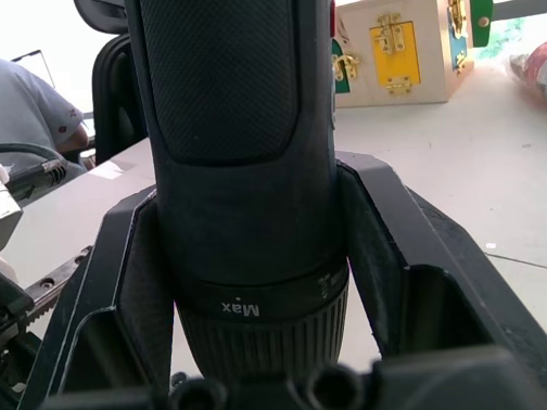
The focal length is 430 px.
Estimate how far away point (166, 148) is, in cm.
7.6
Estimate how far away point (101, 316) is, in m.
0.06
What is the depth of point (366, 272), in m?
0.07
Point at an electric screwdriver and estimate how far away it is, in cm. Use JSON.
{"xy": [229, 7], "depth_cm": 6.1}
